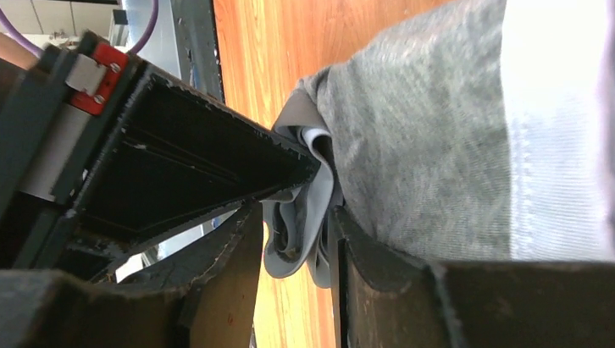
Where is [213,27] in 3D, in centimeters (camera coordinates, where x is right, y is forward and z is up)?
(-8.2, 31.2, 12.7)

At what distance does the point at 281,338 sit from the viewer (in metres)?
0.281

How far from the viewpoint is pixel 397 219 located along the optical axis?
118mm

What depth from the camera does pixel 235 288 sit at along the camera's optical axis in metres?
0.096

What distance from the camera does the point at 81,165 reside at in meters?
0.105

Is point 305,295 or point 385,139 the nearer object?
point 385,139

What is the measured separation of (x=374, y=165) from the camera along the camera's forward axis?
0.122 m

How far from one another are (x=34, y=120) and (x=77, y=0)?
400.3 cm

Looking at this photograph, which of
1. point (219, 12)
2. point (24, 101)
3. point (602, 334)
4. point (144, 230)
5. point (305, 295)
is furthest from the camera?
point (219, 12)

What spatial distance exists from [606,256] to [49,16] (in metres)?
4.352

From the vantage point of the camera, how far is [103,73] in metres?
0.100

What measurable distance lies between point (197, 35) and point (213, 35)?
0.145 feet

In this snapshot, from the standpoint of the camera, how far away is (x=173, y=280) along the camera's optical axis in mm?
73

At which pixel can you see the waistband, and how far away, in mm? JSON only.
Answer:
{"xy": [301, 219], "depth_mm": 166}

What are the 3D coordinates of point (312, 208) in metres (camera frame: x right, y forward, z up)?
(0.002, 0.159, -0.015)

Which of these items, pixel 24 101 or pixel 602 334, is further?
pixel 24 101

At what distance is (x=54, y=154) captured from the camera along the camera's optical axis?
102 mm

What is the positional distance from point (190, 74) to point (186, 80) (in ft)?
0.044
